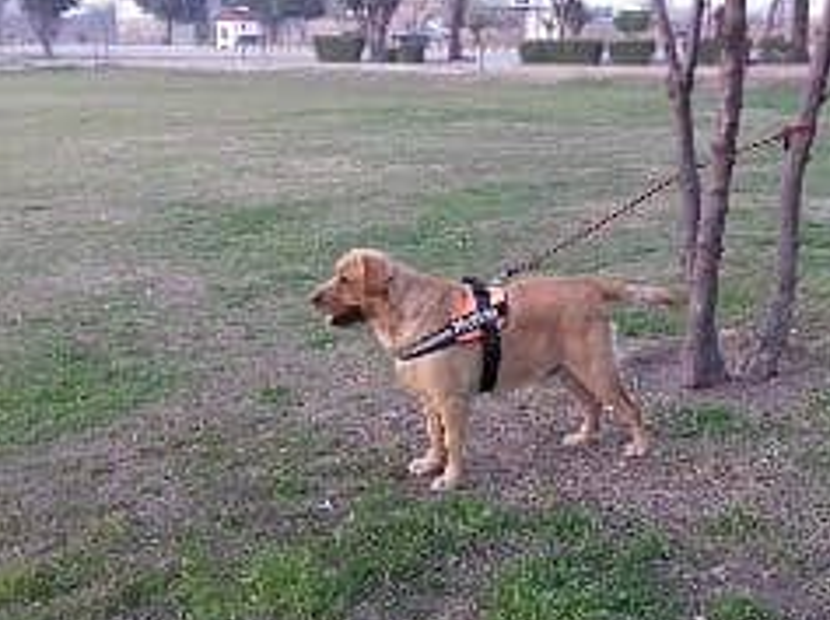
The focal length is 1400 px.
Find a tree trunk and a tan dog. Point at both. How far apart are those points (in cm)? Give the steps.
Tree trunk: at (716, 194), depth ≈ 400.4 cm
Tan dog: at (523, 348), depth ≈ 390.2 cm
Offset across the image ≈ 70.4 cm
Depth offset = 400.4 - 390.2 = 10.2 cm
Distance = √(offset across the image² + depth offset²) = √(70.4² + 10.2²) = 71.1 cm
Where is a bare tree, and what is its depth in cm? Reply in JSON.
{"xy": [796, 180], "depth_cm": 390.2}
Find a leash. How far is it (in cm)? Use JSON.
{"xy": [495, 310], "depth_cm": 386.5}
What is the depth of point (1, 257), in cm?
315.2
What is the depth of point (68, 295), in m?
3.227
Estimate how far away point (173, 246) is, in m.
3.351
